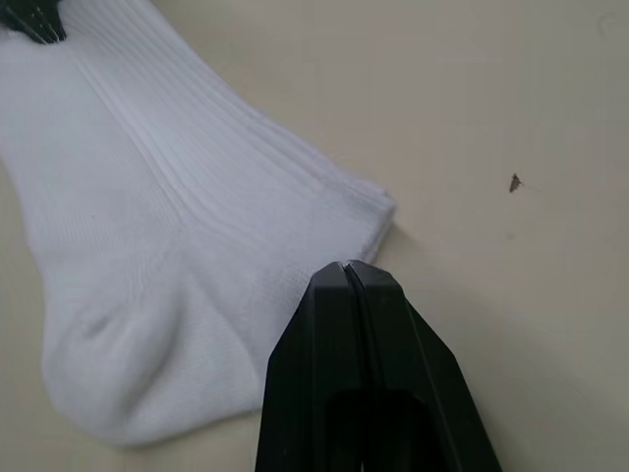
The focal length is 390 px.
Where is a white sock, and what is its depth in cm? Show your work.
Position in the image: (184, 220)
Edge pixels: (45, 326), (233, 94)
Size in the image = √((233 − 45)² + (326 − 94)²) = 299 px
Actual size ≈ 9.3 cm
Depth = focal length × actual size ÷ size in the image = 390 × 9.3 ÷ 299 = 12.1 cm
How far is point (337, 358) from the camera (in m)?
0.060
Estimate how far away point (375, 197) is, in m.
0.106
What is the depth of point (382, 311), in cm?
6.8
